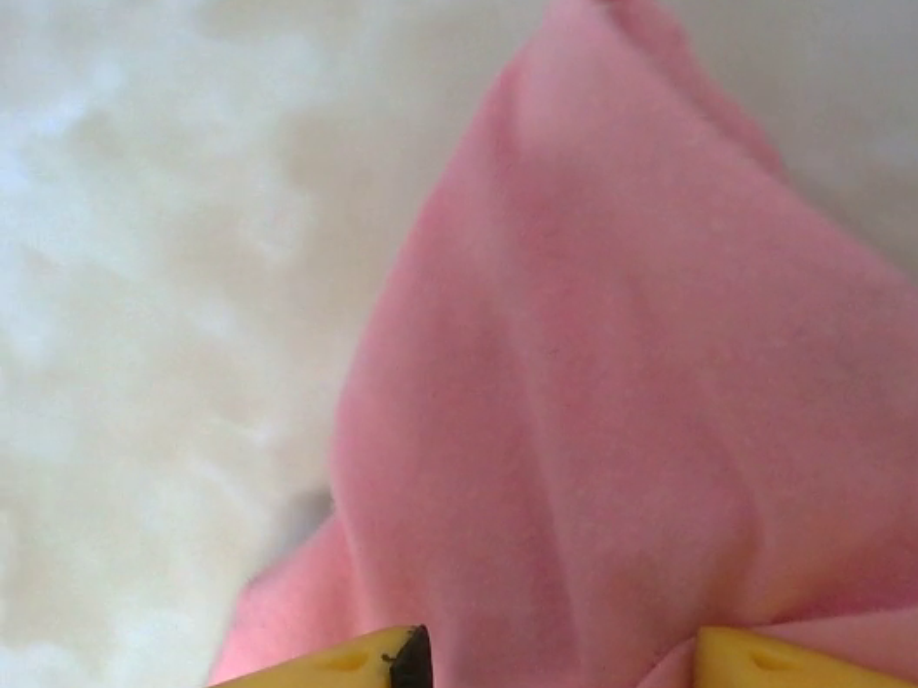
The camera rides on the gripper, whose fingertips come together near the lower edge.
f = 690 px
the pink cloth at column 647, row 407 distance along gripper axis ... 2.0 cm
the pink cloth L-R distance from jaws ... Right 1.3 cm
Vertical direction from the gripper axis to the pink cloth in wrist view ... Up
